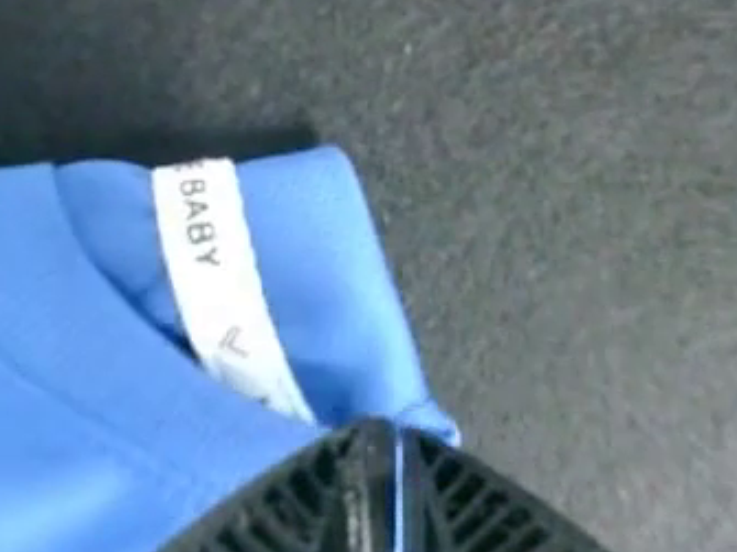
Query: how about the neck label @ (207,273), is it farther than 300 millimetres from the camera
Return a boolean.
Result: False
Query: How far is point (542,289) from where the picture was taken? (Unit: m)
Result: 0.164 metres.
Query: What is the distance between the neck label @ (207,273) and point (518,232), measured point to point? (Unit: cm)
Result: 5.0 centimetres.
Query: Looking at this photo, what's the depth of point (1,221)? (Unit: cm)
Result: 16.3 centimetres.
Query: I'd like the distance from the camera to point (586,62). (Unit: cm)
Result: 15.9 centimetres.
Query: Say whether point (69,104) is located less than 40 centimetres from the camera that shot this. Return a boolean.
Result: True
